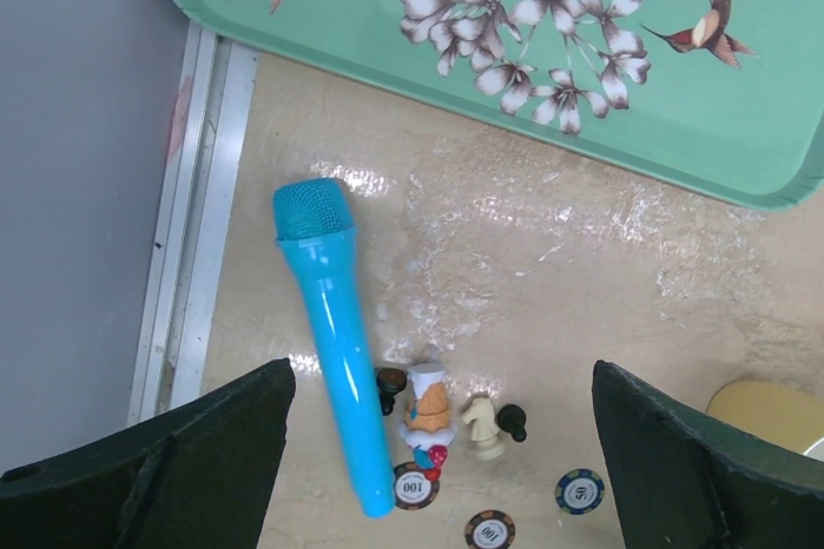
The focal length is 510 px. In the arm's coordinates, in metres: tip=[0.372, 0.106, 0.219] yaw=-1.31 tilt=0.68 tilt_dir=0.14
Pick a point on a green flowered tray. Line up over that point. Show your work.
Green flowered tray: at (699, 91)
Going straight down, the gripper lands at: (426, 272)
Error right in the image ≈ 0.184 m
Error up in the image ≈ 0.123 m
Image right, in the arm's axes = (cos(yaw), sin(yaw)) = (cos(-1.31), sin(-1.31)) = (0.258, -0.966)
Image up, in the arm's axes = (-sin(yaw), cos(yaw)) = (0.966, 0.258)
Move = error right × image right + error up × image up = 0.184 × (0.258, -0.966) + 0.123 × (0.966, 0.258) = (0.166, -0.146) m
Target = tip + move = (0.372, 0.106) + (0.166, -0.146) = (0.538, -0.040) m
Length of the move = √(0.166² + (-0.146)²) = 0.221 m
Lined up to begin with (within 0.02 m)? 0.221 ≥ 0.02, so no
